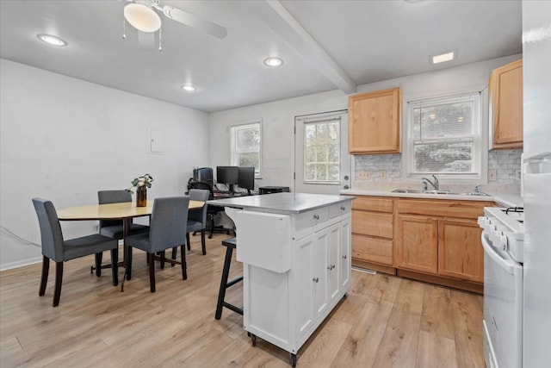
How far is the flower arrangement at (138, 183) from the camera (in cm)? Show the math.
Endpoints: (126, 188), (153, 180)
Actual span: about 34.1 cm
Span in pixels = sqrt((153 - 126)^2 + (188 - 180)^2) = 28 px
Focal length: about 250 px
Depth = focal length * actual span / span in pixels = 250 * 34.1 / 28 = 304.5 cm
